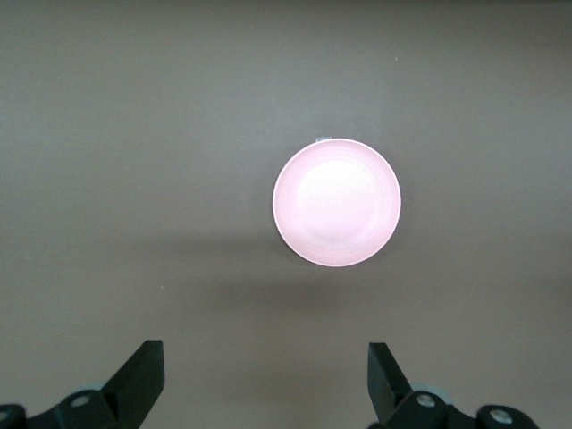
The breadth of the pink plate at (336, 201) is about 20 cm.
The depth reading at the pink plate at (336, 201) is 55 cm.
